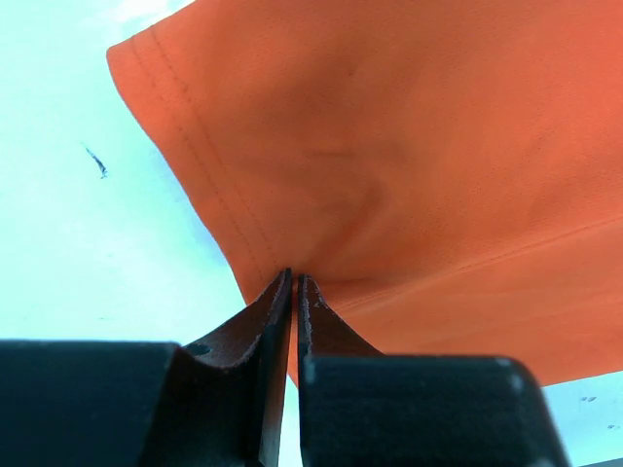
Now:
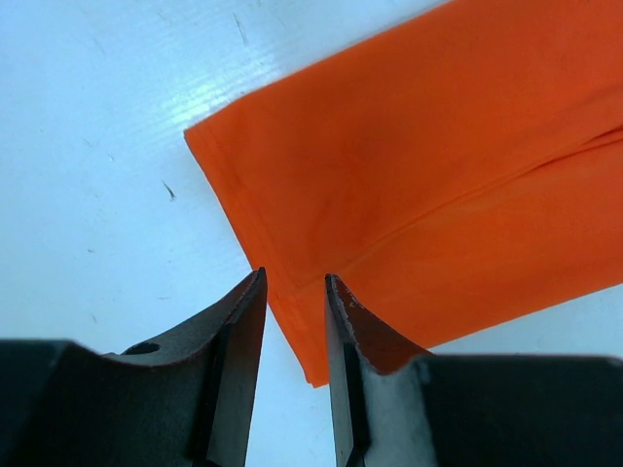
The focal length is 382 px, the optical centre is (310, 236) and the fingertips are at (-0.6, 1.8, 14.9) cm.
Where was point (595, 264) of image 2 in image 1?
out of view
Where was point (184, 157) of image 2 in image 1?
[112, 99]
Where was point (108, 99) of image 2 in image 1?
out of view
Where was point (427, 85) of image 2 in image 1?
out of view
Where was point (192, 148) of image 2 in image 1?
[120, 82]
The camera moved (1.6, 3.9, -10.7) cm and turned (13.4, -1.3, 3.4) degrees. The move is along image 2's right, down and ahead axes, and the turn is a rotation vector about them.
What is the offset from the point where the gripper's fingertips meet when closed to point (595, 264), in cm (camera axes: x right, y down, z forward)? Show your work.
In image 1: out of view, so can't triangulate
Depth ≈ 26.6 cm
Right of the camera ≈ 20.1 cm
Down from the camera ≈ 2.0 cm
Offset = (right, down, depth) − fingertips = (20.1, 2.0, 26.6) − (-0.6, 1.8, 14.9) = (20.7, 0.2, 11.7) cm
Between the fingers? no
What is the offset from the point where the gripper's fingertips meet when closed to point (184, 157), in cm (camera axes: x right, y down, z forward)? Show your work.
In image 1: (112, 99)
Lens distortion: small
With the camera's turn undone = (112, 99) rotated by (-13.4, 1.3, -3.4) degrees = (128, 205)
Parallax in x = 128 − 184 = -56 px
Pixels from centre = 128 − 310 = -182 px
Depth = (focal length × move right − pixels from centre × move ahead) ÷ parallax = (382 × 1.6 − (-182) × (-10.7)) ÷ (-56) = (611.2 − 1947.4) ÷ (-56) = -1336.2 ÷ (-56) = 23.9 cm
Right of the camera = (x − centre x) × depth ÷ focal length = (184 − 310) × 23.9 ÷ 382 = -7.9 cm
Down from the camera = (y − centre y) × depth ÷ focal length = (157 − 236) × 23.9 ÷ 382 = -4.9 cm
Offset = (right, down, depth) − fingertips = (-7.9, -4.9, 23.9) − (-0.6, 1.8, 14.9) = (-7.3, -6.7, 9.0) cm
Between the fingers? no
